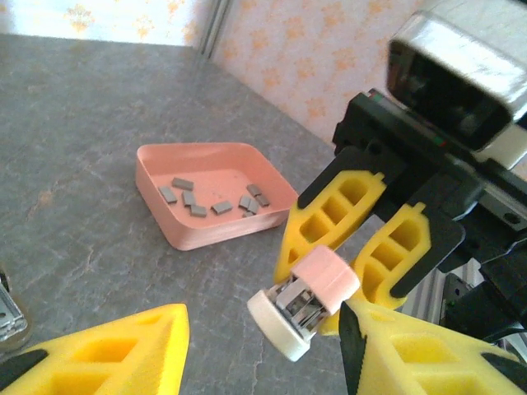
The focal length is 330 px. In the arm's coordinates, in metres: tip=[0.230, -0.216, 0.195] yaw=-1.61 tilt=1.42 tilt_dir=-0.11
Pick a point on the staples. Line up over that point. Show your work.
Staples: at (222, 209)
Spot straight below the gripper: below the image
Offset right in the image ≈ 0.020 m
Offset up in the image ≈ 0.260 m
Image right, in the arm's axes = (cos(yaw), sin(yaw)) = (cos(-1.61), sin(-1.61)) = (-0.039, -0.999)
Image up, in the arm's axes = (-sin(yaw), cos(yaw)) = (0.999, -0.039)
Move = offset right × image right + offset up × image up = 0.020 × (-0.039, -0.999) + 0.260 × (0.999, -0.039) = (0.259, -0.030) m
Goal = tip + move = (0.230, -0.216) + (0.259, -0.030) = (0.489, -0.246) m
Length of the move = √(0.259² + (-0.030)²) = 0.261 m
Lined up before moving (within 0.02 m)? 0.261 ≥ 0.02, so no
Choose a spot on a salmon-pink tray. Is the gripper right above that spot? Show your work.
Salmon-pink tray: at (230, 230)
Spot straight below the gripper: below the image
Offset right in the image ≈ 0.028 m
Offset up in the image ≈ 0.208 m
Image right, in the arm's axes = (cos(yaw), sin(yaw)) = (cos(-1.61), sin(-1.61)) = (-0.039, -0.999)
Image up, in the arm's axes = (-sin(yaw), cos(yaw)) = (0.999, -0.039)
Move = offset right × image right + offset up × image up = 0.028 × (-0.039, -0.999) + 0.208 × (0.999, -0.039) = (0.207, -0.036) m
Goal = tip + move = (0.230, -0.216) + (0.207, -0.036) = (0.437, -0.252) m
Length of the move = √(0.207² + (-0.036)²) = 0.210 m
Lined up (within 0.02 m)? 0.210 ≥ 0.02, so no
